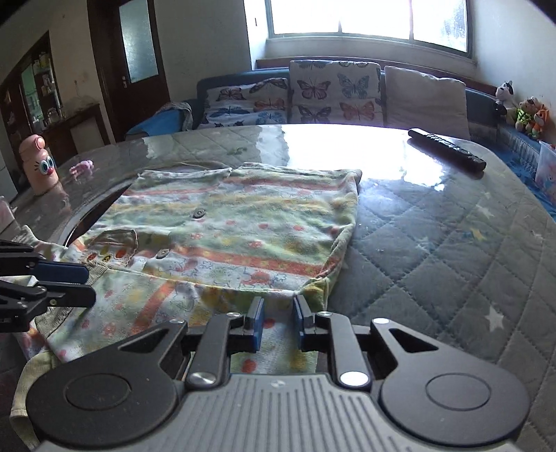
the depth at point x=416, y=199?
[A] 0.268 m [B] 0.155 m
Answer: A
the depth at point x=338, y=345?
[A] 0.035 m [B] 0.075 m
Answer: B
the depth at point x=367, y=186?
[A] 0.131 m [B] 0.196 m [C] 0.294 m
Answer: C
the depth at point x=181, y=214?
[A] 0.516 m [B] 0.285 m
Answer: B
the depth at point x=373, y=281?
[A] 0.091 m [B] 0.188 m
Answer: B
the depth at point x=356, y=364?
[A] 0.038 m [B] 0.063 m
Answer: B
